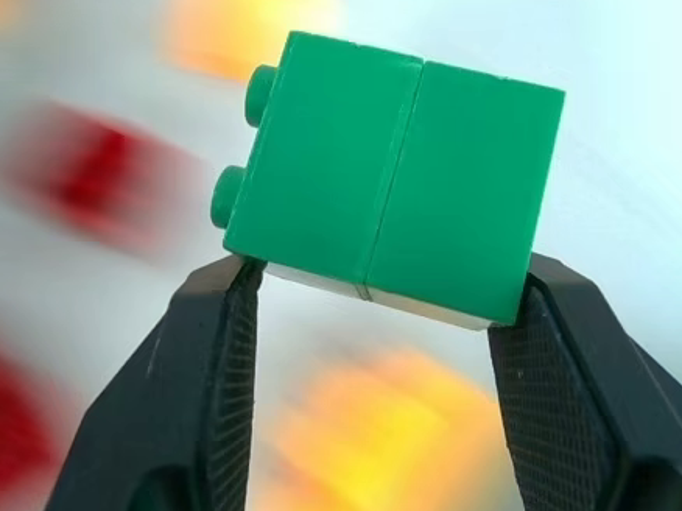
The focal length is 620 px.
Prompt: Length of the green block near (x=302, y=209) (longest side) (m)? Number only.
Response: 0.03

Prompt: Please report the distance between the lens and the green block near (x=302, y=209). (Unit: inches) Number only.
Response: 3

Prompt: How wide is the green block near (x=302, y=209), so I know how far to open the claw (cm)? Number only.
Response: 2

